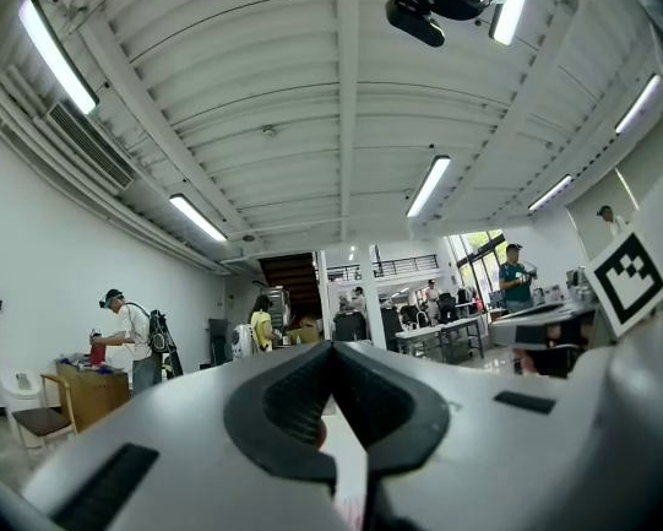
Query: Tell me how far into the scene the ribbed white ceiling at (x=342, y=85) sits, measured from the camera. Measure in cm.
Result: 105.3cm
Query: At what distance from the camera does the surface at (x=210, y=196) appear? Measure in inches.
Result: 80.0in
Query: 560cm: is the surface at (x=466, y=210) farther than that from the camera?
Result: no
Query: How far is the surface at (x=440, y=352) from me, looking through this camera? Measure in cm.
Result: 320.9cm
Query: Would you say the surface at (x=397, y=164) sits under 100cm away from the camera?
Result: no
